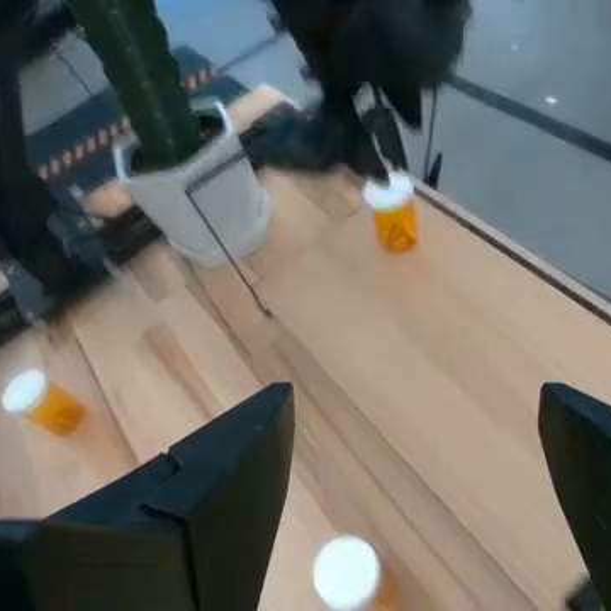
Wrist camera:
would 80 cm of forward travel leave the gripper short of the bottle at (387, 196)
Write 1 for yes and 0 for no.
0
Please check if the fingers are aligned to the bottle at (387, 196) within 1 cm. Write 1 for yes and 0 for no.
0
